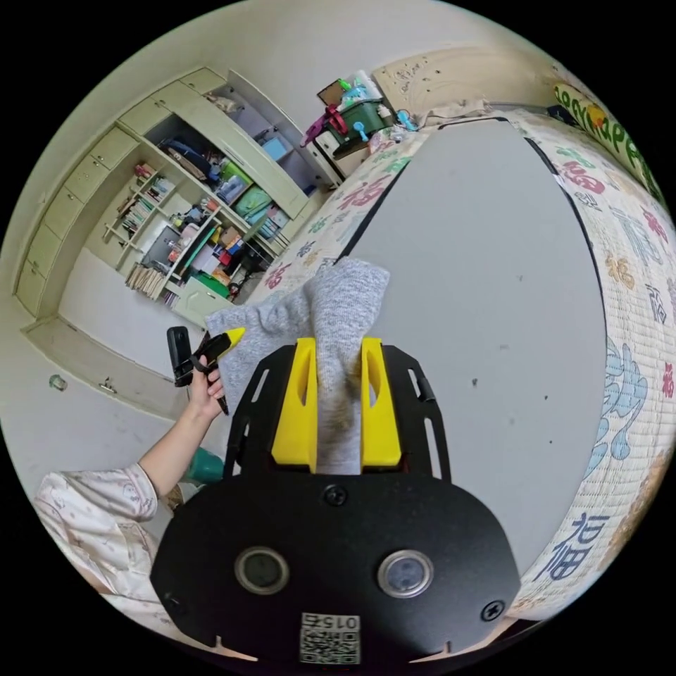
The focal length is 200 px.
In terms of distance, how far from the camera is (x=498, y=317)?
10.00 inches

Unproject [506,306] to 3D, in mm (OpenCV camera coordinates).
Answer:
(272, -61, 250)

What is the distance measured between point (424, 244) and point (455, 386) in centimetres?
34.3

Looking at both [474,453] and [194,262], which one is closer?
[474,453]

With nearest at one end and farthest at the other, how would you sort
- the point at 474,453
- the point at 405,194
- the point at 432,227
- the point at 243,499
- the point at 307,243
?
1. the point at 243,499
2. the point at 474,453
3. the point at 432,227
4. the point at 405,194
5. the point at 307,243

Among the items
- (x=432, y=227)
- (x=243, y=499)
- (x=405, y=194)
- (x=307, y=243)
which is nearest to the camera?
(x=243, y=499)

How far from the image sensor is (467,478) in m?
0.195

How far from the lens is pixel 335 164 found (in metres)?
1.959

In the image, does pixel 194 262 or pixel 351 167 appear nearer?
pixel 351 167

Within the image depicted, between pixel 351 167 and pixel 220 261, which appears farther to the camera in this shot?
pixel 220 261

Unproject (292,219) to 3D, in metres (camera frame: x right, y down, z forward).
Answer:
(-0.763, -2.061, 2.874)

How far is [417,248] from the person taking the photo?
0.428 m

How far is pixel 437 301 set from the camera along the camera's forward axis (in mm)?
334

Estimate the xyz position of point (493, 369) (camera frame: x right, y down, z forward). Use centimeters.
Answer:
(22.6, 3.7, 23.7)

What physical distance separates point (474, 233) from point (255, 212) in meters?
3.227

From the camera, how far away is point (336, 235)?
2.448 ft

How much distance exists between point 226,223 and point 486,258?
10.947ft

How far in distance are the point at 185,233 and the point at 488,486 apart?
11.127ft

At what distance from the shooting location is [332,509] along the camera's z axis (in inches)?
1.64

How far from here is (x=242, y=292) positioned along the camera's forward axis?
128.93 inches

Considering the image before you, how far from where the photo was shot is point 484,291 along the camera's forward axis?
283 millimetres

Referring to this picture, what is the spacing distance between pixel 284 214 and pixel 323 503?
370.2 centimetres

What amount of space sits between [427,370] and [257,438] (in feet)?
0.960
